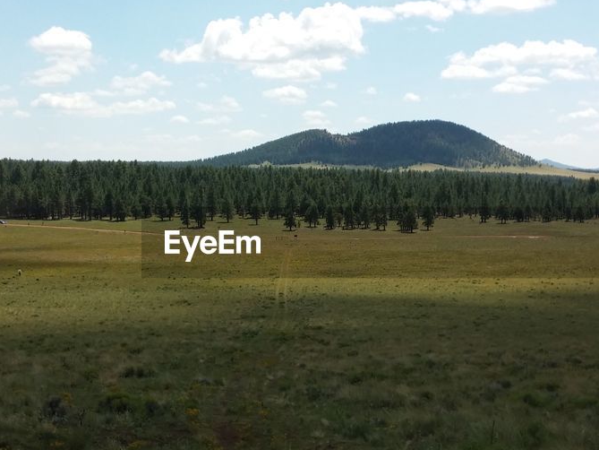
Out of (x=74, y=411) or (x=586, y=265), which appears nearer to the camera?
(x=74, y=411)

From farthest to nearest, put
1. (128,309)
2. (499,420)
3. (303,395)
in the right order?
(128,309) > (303,395) > (499,420)

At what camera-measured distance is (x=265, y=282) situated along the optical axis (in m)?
61.0

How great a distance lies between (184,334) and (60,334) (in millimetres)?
5996

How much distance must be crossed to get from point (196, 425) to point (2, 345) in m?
16.2

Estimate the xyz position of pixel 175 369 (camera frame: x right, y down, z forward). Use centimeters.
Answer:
(-453, 530, 2323)

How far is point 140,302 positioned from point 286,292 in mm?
12586

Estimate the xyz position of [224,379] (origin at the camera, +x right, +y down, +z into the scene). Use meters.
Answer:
(-2.55, 5.29, 21.67)

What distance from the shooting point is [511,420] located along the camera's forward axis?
1469 cm

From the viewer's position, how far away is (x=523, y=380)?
2103 centimetres

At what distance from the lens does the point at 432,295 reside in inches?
1950

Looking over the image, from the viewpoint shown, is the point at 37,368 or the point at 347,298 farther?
the point at 347,298

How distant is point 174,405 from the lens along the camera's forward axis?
17216 millimetres

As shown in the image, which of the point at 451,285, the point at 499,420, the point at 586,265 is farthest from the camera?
the point at 586,265

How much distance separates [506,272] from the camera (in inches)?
2715

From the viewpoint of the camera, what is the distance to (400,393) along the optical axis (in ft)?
62.4

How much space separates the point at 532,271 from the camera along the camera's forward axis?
6971 cm

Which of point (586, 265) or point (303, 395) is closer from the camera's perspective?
point (303, 395)

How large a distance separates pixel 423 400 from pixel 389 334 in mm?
13972

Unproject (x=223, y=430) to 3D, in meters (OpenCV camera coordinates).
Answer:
(-1.83, 4.98, 15.34)

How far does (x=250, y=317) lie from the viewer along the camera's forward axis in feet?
128

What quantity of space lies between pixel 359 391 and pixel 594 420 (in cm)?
700

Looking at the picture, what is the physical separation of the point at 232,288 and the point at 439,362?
3346cm
